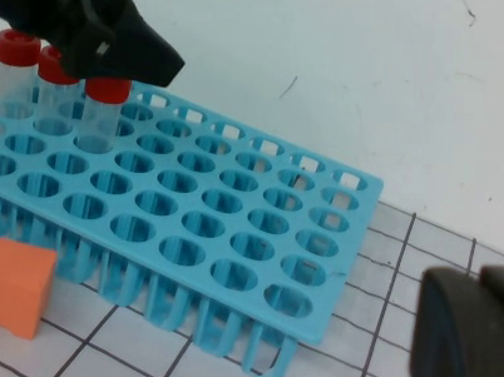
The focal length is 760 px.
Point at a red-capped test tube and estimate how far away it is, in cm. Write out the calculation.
Pixel: (107, 93)
Edges: (83, 112), (117, 118)
Size in the image = √((117 − 83)² + (118 − 112)²) = 35 px
Real size ≈ 2.2 cm
Distance from the camera = focal length × real size / size in the image = 760 × 2.2 / 35 = 47.8 cm
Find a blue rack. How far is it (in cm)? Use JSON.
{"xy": [207, 214], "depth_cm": 46.1}
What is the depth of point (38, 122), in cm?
50.6
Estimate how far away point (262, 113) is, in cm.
65.4
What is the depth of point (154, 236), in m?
0.433
